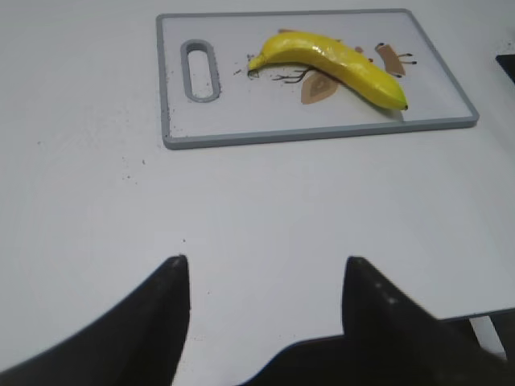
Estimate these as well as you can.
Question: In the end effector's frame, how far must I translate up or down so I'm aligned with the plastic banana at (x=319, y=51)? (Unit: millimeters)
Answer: 52 mm up

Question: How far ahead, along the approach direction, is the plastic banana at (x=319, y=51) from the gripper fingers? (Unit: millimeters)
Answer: 386 mm

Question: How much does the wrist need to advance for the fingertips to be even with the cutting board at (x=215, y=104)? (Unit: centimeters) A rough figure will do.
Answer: 35 cm

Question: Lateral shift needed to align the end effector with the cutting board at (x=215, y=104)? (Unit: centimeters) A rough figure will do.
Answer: 6 cm to the left

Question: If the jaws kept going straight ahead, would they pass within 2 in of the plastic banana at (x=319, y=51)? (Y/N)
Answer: N

